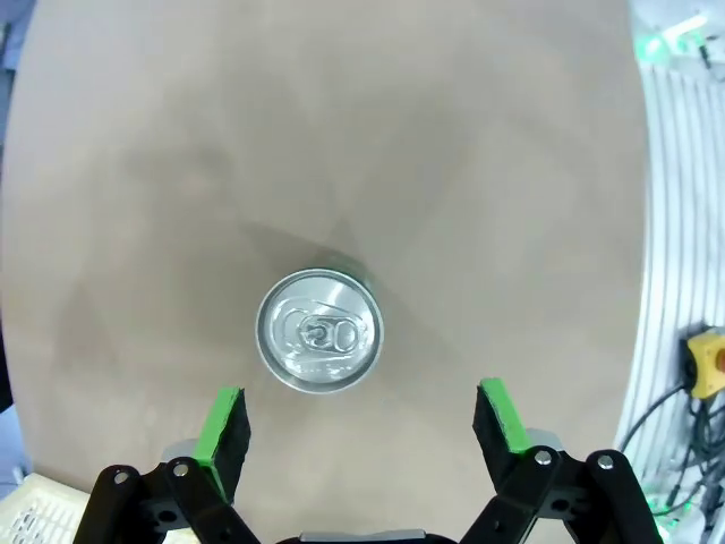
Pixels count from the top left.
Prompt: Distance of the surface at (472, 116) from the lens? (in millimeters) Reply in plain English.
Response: The depth of the surface at (472, 116) is 279 mm.

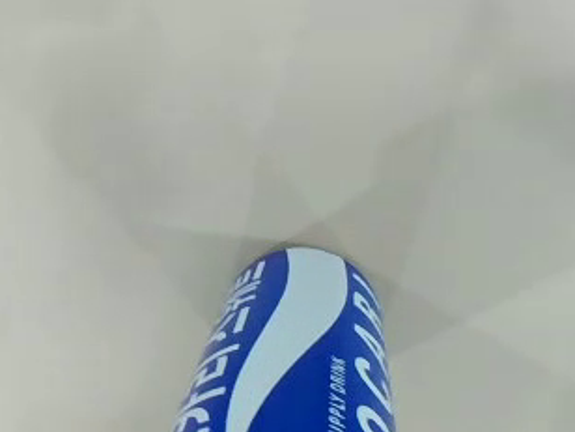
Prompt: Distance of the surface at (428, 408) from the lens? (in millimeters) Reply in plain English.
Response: The depth of the surface at (428, 408) is 225 mm.

